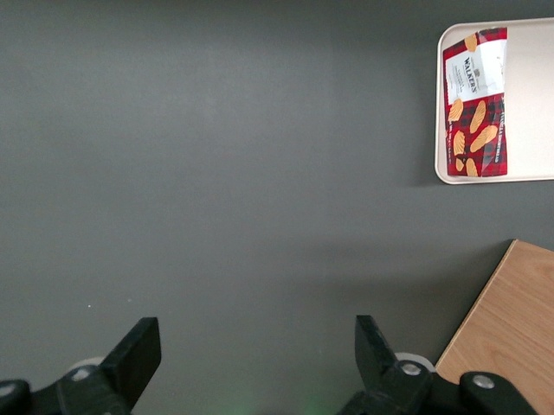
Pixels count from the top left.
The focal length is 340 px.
Need depth of point [428, 164] from the camera. [cm]
59.9
how far between point [447, 207] and point [241, 349]
[cm]
48.0
Give me the depth of point [491, 107]. [cm]
48.5
What depth would a depth sensor at the camera report for point [447, 207], in cm?
61.1
what depth is point [241, 349] at
[cm]
67.1
Find the depth of point [32, 131]. [cm]
60.6
